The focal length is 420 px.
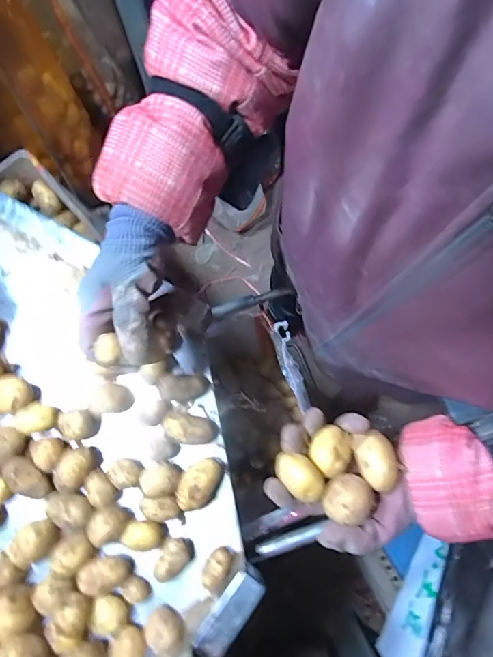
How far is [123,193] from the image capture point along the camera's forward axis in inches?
12.58

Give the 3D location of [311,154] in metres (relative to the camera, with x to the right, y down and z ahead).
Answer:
(0.037, -0.099, 0.238)

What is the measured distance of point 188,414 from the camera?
0.456 metres

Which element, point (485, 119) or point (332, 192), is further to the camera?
point (332, 192)

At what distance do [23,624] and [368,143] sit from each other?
0.484 m

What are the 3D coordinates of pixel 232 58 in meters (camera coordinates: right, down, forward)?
(-0.010, -0.201, 0.310)

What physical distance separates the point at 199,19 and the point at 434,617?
0.740 metres

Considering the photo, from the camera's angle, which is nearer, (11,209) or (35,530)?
(35,530)

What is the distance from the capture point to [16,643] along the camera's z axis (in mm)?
369

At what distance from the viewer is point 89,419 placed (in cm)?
44.4

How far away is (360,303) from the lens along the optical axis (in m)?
0.283

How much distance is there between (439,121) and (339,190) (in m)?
0.072

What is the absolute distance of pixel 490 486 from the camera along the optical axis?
0.329m

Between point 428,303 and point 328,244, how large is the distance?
79mm

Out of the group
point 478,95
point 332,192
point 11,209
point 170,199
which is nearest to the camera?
point 478,95

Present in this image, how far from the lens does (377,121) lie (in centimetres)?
18.0

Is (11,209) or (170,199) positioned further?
(11,209)

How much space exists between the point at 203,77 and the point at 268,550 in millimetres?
467

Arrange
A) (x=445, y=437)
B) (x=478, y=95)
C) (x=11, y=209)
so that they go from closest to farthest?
(x=478, y=95) < (x=445, y=437) < (x=11, y=209)

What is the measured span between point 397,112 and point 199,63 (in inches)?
7.94

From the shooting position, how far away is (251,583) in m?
0.379

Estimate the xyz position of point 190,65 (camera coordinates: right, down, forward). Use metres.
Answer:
(-0.042, -0.197, 0.312)

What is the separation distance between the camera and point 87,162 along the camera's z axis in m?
1.083
